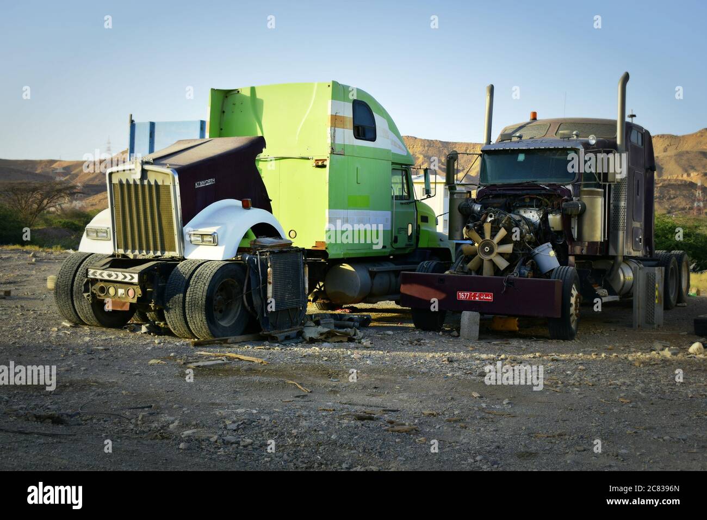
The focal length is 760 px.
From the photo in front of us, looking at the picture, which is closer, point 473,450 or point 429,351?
point 473,450

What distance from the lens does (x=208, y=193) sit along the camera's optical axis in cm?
1110

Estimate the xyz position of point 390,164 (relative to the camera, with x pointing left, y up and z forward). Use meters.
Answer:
(-0.72, 1.85, 14.67)

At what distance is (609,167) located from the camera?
1268cm

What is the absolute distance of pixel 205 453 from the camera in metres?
5.58

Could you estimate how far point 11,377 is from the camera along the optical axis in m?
8.04

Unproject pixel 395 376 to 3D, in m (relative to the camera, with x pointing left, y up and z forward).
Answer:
(-0.47, -1.32, 8.58)

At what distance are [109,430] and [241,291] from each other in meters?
4.72

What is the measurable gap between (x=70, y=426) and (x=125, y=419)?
0.44 meters

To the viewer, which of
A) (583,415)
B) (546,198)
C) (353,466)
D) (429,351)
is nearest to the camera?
(353,466)

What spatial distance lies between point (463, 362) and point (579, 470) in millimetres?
4215

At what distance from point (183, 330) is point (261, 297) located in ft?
3.89

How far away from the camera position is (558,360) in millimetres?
9711

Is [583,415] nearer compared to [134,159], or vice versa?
[583,415]

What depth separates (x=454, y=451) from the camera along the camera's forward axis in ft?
18.9

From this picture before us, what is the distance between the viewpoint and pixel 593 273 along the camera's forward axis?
544 inches

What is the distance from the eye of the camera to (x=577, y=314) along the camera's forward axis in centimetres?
1166

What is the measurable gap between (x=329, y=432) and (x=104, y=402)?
228 cm

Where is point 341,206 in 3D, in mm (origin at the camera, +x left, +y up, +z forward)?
(211, 924, 13094)

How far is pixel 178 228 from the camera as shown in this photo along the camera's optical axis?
35.3 ft

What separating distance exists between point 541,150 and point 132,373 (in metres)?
7.70

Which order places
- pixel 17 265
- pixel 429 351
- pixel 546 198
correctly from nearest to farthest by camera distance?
pixel 429 351 < pixel 546 198 < pixel 17 265

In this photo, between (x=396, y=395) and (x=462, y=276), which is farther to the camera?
(x=462, y=276)
